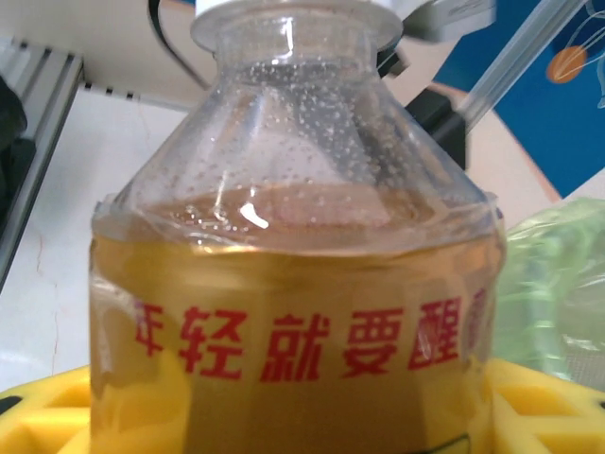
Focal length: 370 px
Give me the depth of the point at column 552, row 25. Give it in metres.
About 0.636 m.
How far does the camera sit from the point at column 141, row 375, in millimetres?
About 52 mm.
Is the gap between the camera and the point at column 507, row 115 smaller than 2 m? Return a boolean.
True
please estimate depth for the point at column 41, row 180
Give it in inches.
About 16.8 in.
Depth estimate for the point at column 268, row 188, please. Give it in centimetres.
About 6.3 cm.
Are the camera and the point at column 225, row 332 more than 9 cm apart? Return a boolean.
False
